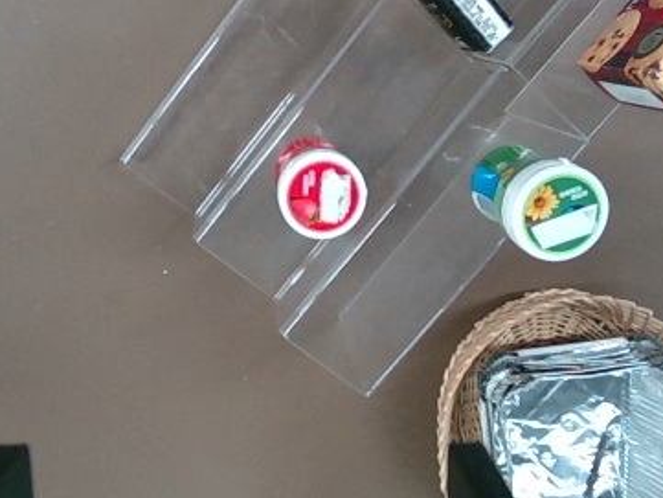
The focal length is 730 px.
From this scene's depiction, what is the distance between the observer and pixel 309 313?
60.8cm

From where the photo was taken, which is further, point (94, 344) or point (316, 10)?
point (94, 344)

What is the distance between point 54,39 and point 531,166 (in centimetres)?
37.0

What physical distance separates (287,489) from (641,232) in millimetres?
383

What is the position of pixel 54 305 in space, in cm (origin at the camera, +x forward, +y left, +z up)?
(60.1, 23.1, -4.8)

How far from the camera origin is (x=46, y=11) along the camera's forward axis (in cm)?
53.2

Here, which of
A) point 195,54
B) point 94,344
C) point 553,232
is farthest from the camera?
point 94,344

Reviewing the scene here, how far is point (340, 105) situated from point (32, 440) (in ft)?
1.33

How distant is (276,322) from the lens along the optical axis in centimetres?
62.0

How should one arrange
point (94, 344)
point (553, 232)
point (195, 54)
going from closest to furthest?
point (553, 232) → point (195, 54) → point (94, 344)

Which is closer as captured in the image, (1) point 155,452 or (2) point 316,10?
(2) point 316,10

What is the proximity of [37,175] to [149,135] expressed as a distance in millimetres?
96

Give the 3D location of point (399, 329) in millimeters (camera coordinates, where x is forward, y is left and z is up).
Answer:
(544, -49, -59)

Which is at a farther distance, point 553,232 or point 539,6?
point 539,6

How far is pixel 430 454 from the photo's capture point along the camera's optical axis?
69.2 centimetres

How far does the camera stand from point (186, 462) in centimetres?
65.4

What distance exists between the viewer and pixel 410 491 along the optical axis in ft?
2.25

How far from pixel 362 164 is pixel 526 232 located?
22.4 centimetres

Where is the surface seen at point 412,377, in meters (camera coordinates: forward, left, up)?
(0.659, -0.071, -0.113)

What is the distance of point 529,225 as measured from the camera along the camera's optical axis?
388 millimetres

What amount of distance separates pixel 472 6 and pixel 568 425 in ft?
1.22

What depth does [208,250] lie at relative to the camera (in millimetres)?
600

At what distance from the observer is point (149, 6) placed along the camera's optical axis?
0.54 metres
